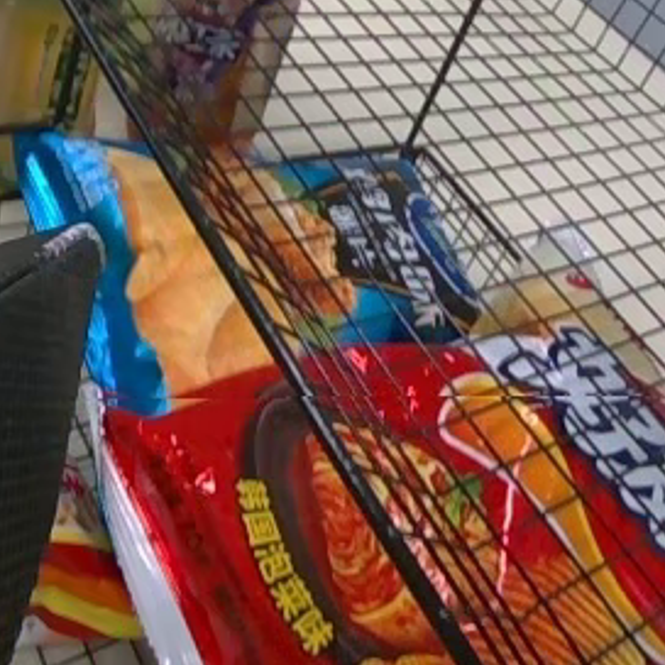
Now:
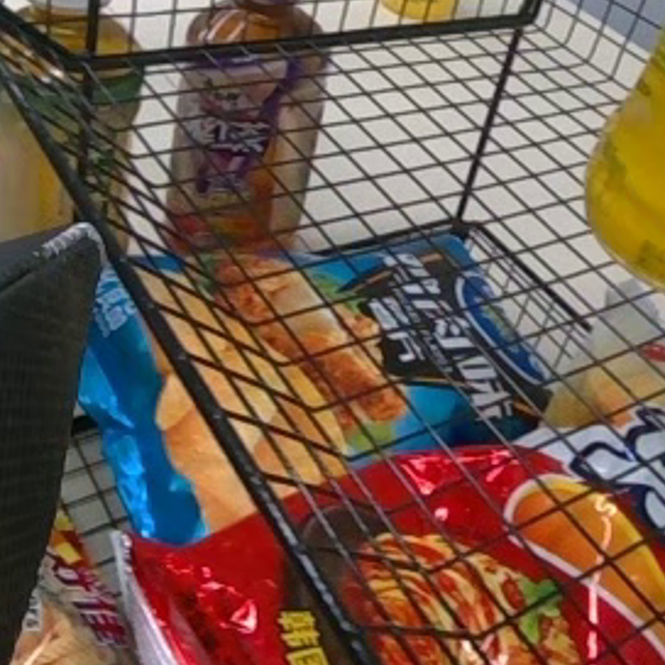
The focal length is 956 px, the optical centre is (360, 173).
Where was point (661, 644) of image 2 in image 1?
[561, 529]
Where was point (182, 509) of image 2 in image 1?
[145, 373]
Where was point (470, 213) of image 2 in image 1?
[422, 137]
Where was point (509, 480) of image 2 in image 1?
[442, 379]
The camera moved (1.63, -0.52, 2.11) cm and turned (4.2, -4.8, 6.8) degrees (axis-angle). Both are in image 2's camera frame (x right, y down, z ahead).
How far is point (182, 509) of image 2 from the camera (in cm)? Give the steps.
Match in image 1: (145, 373)
Lens distortion: small
Corrected for the turn = (145, 373) rotated by (-4.2, 4.8, -6.8) degrees = (254, 464)
Parallax in x = 254 − 182 = 72 px
Pixels from centre = 254 − 360 = -106 px
Depth = (focal length × move right − pixels from centre × move ahead) / parallax = (956 × 1.63 − (-106) × 2.11) / 72 = (1558.28 − (-223.66)) / 72 = 1781.94 / 72 = 24.7 cm
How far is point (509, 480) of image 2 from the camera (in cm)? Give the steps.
Match in image 1: (442, 379)
Lens distortion: small
Corrected for the turn = (442, 379) rotated by (-4.2, 4.8, -6.8) degrees = (555, 440)
Parallax in x = 555 − 509 = 46 px
Pixels from centre = 555 − 360 = 195 px
Depth = (focal length × move right − pixels from centre × move ahead) / parallax = (956 × 1.63 − 195 × 2.11) / 46 = (1558.28 − 411.45) / 46 = 1146.83 / 46 = 24.9 cm
